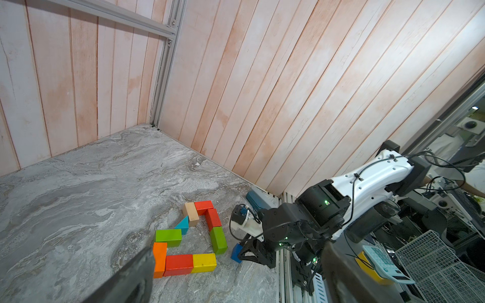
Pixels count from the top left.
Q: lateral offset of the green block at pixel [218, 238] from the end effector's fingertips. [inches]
Around 2.2 inches to the left.
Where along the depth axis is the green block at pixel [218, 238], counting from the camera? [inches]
18.4 inches from the camera.
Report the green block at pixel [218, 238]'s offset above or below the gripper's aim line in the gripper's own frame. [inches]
The gripper should go 12.4 inches down.
